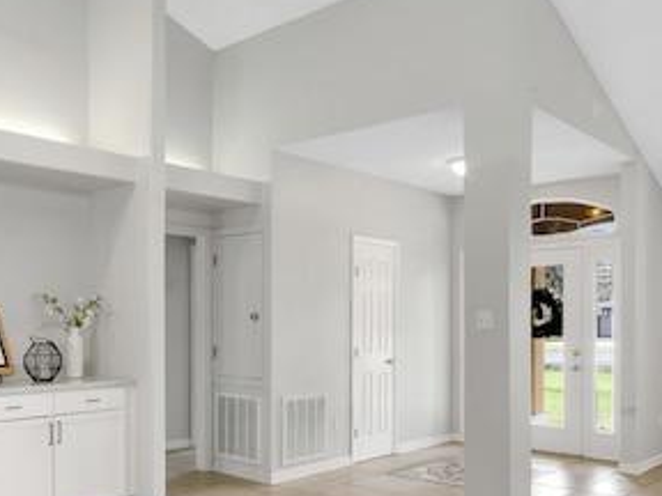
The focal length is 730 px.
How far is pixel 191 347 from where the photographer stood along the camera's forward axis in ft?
21.2

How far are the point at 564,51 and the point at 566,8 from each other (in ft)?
0.90

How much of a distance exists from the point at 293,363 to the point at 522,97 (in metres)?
2.68

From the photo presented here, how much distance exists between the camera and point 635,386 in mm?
6431

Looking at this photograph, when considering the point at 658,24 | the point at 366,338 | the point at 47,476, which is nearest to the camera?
the point at 47,476

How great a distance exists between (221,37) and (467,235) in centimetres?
298

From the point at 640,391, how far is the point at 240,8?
15.3ft

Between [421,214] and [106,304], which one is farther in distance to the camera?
[421,214]

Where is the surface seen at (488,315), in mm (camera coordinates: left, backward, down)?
(-966, -4568, 433)

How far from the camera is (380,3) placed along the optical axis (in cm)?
537

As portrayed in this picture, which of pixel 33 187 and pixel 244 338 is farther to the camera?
pixel 244 338

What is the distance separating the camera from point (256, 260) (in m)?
5.90

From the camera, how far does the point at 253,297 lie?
232 inches

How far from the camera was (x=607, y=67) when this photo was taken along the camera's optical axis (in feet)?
18.3

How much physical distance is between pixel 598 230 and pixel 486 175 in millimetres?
2925

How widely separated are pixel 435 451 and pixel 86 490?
3685 mm

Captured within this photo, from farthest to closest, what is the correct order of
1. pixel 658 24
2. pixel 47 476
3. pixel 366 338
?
1. pixel 366 338
2. pixel 658 24
3. pixel 47 476

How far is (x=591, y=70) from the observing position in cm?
559

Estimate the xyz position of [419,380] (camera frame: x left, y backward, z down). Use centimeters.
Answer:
(-88, -730, 134)

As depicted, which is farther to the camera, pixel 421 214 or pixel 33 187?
pixel 421 214

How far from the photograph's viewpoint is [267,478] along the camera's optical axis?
562 centimetres

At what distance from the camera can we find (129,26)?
5.04 m

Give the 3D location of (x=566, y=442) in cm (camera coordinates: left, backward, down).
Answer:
(-226, -706, 189)
